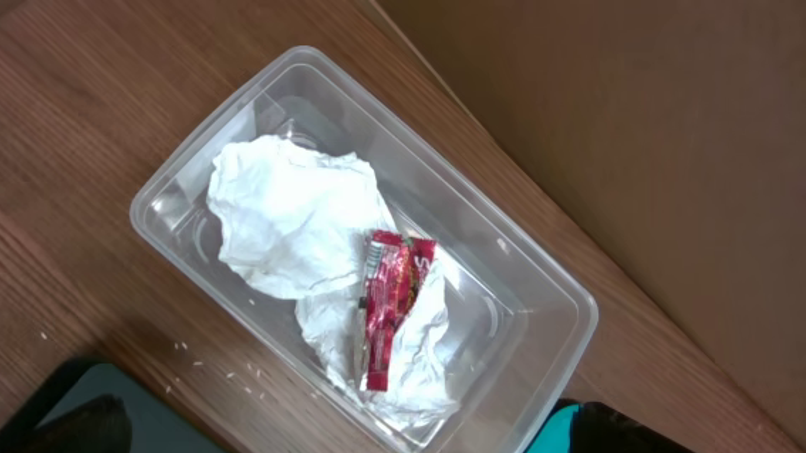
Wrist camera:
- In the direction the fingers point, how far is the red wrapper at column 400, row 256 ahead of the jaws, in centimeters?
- 29.0 cm
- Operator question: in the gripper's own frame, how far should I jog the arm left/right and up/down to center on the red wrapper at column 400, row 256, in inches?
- 1.6 in to the right / 4.1 in down
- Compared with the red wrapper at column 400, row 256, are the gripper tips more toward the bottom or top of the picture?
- bottom
